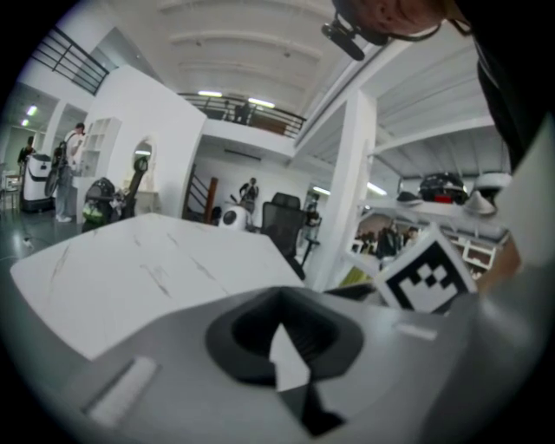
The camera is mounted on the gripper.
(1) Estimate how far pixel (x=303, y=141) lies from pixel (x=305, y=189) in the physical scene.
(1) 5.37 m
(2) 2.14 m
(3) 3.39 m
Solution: 2
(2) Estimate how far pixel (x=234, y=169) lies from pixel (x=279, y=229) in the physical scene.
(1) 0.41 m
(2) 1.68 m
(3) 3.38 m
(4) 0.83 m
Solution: 3
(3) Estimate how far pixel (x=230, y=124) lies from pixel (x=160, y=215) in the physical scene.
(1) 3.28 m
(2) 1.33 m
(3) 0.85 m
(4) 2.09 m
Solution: 1
